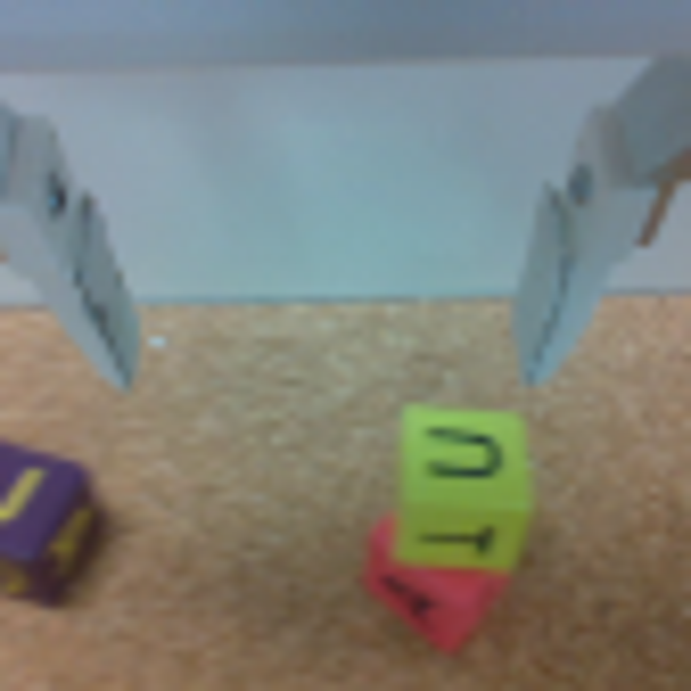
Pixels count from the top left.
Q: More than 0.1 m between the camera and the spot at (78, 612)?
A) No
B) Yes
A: B) Yes
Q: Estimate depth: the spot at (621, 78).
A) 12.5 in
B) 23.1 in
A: A) 12.5 in
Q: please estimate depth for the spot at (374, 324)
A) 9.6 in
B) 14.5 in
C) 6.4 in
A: B) 14.5 in
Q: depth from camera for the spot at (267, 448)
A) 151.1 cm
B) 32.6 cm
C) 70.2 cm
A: B) 32.6 cm
